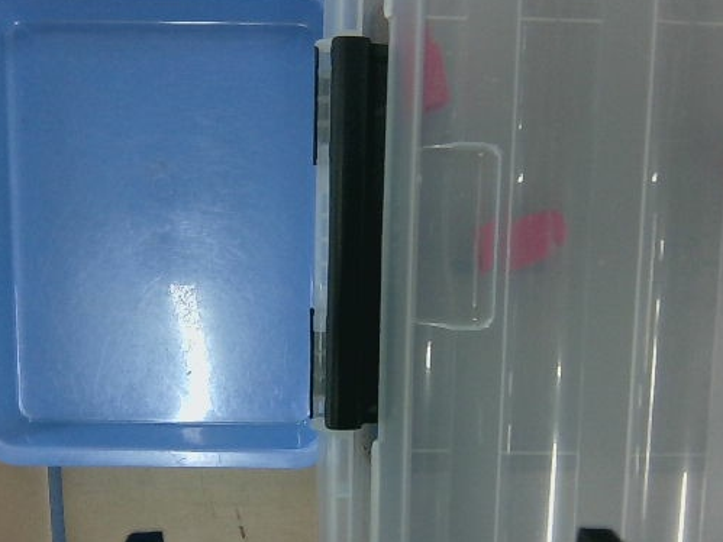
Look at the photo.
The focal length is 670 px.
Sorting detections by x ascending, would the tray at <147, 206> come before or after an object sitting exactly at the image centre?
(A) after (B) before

B

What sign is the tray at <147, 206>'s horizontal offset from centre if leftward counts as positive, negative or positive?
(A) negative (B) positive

B

